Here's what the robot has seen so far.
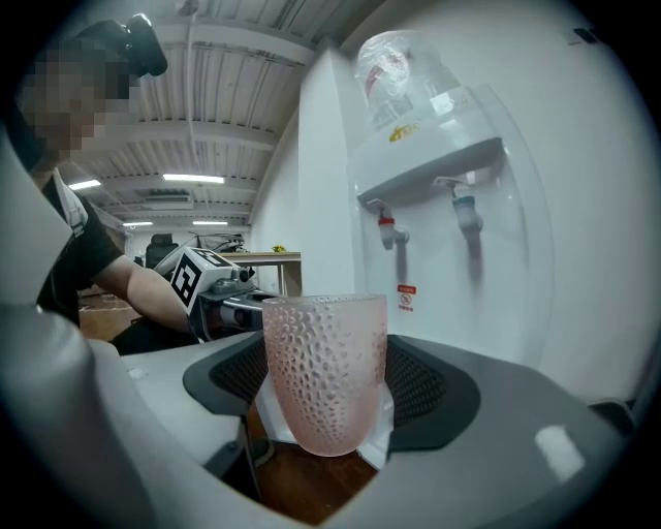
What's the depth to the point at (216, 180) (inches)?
roughly 100.3 inches
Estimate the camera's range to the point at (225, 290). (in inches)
roughly 6.7 inches
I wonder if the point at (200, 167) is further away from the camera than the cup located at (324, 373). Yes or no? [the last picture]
yes
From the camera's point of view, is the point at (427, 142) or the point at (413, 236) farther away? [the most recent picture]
the point at (413, 236)
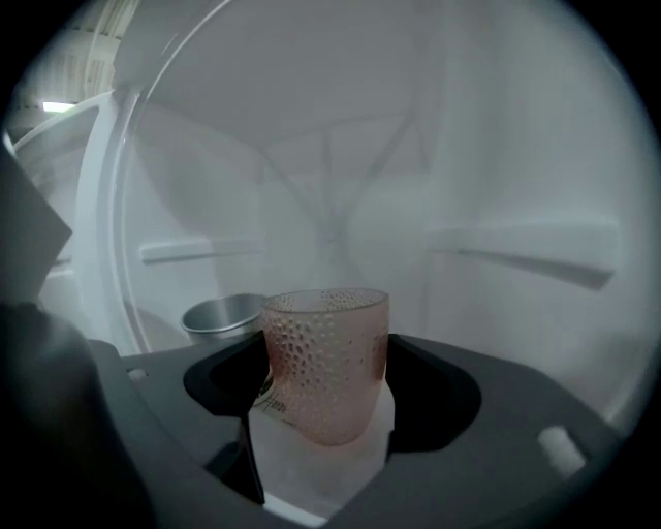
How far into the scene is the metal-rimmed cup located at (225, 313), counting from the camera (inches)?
roughly 5.2 inches
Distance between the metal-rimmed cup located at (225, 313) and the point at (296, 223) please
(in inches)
roughly 5.2 inches
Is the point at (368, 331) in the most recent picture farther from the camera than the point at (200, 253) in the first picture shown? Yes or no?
no
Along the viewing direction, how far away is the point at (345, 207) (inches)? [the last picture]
roughly 6.7 inches
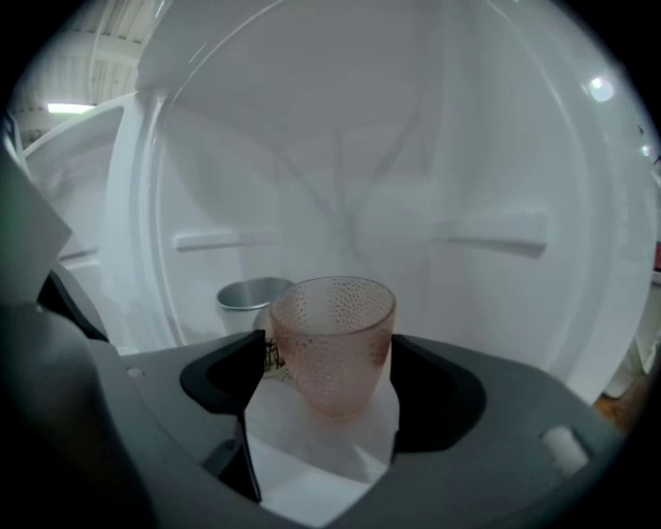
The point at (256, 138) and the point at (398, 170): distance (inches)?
roughly 8.1 inches
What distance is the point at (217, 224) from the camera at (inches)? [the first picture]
roughly 195.9 inches
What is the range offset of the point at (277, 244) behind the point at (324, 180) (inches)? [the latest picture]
roughly 1.6 inches
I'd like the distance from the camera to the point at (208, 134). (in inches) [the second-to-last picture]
roughly 4.9 inches
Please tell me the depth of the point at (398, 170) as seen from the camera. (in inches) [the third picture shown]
roughly 6.4 inches
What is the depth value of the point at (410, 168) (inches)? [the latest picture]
roughly 6.2 inches
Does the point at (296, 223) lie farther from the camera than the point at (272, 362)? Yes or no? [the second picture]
yes
